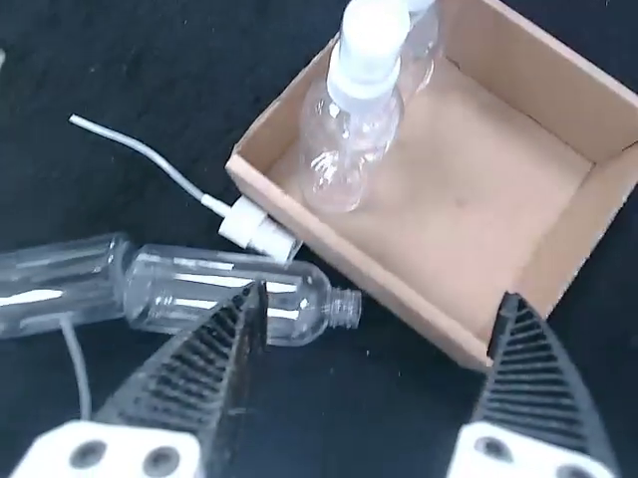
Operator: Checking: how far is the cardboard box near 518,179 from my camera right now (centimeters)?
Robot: 25.8cm.
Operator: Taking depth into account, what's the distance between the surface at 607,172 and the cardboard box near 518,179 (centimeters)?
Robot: About 4.3cm, straight-line.
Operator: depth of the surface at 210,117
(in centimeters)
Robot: Looks like 26.9cm.
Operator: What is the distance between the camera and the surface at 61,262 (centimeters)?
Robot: 23.0cm, roughly.
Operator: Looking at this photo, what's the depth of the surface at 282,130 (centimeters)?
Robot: About 24.0cm.
